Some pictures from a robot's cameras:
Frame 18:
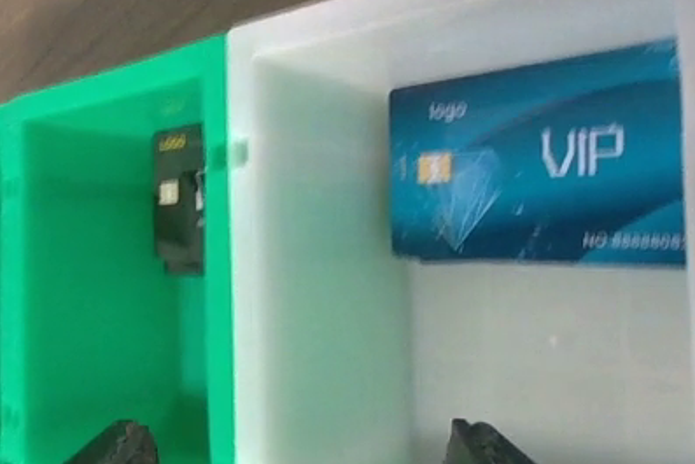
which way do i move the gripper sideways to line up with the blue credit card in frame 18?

right

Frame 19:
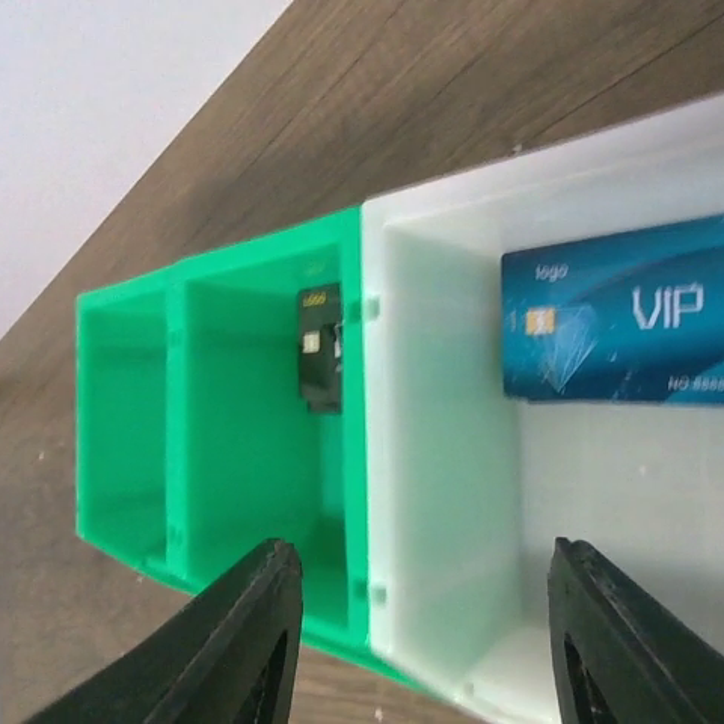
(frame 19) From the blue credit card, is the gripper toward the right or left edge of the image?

left

